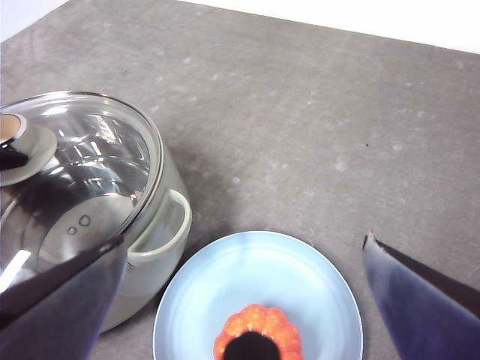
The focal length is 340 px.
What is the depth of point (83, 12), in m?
0.792
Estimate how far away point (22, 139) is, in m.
0.269
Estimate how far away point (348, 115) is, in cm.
52.1
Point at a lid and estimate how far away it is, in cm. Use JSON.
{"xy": [80, 153], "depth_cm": 41.1}
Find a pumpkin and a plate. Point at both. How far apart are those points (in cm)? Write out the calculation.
Pumpkin: at (268, 322), depth ≈ 29.5 cm
Plate: at (268, 269), depth ≈ 38.0 cm
Difference in the image plane ≈ 2.4 cm
Depth difference = 38.0 - 29.5 = 8.5 cm
Total distance = sqrt(difference in the image plane^2 + depth difference^2) = sqrt(2.4^2 + 8.5^2) = 8.8 cm
